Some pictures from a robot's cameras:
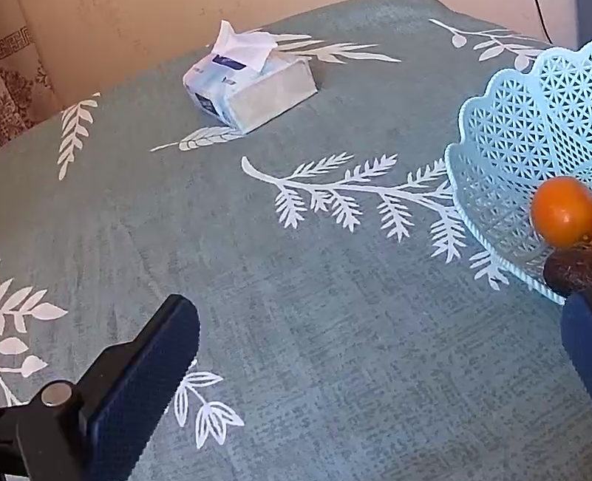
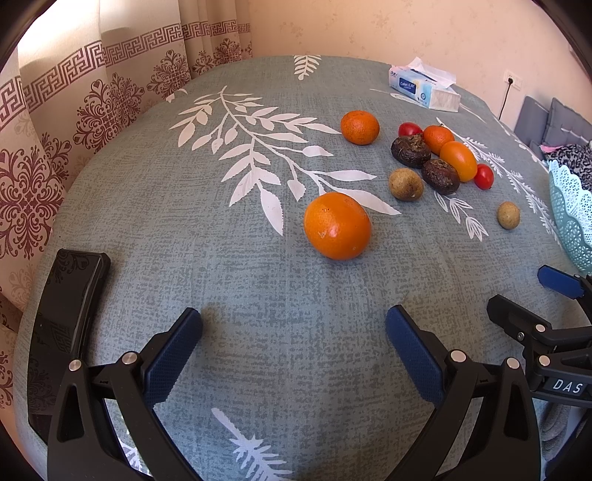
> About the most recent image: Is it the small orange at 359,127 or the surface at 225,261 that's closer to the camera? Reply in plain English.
Closer: the surface at 225,261
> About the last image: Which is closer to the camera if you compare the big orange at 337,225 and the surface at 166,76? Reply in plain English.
The big orange at 337,225 is the nearer one.
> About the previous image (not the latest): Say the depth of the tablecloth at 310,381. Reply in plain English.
Looks like 215 millimetres.
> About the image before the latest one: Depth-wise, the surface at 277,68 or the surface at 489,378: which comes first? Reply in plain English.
The surface at 489,378 is in front.
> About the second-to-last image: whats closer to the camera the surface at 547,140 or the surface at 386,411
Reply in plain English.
Going with the surface at 386,411.
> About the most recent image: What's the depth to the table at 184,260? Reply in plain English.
Looks like 130 millimetres.
